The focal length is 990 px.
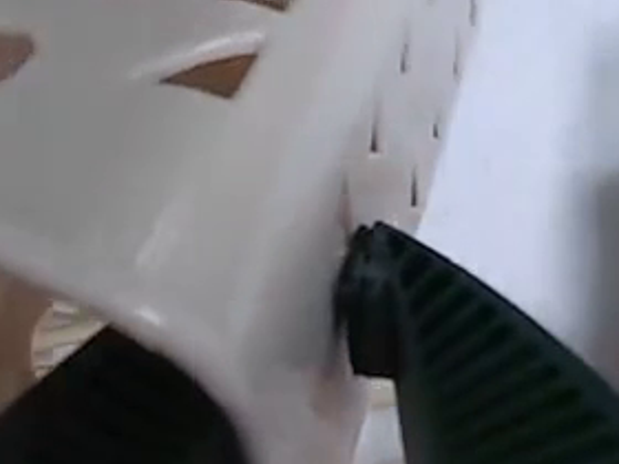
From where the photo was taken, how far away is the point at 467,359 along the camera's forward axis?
10.9 centimetres

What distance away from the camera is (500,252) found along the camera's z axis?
0.860ft

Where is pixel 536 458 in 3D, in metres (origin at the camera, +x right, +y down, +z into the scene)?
(0.021, 0.021, 0.093)

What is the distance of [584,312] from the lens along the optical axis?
260 mm

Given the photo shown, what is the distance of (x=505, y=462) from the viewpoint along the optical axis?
0.093 meters

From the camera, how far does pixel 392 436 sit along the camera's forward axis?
270 millimetres

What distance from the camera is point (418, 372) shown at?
10.8 centimetres

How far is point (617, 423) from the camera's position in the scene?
0.315 ft

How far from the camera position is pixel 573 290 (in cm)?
26.0

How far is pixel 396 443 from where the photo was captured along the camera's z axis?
0.885 ft
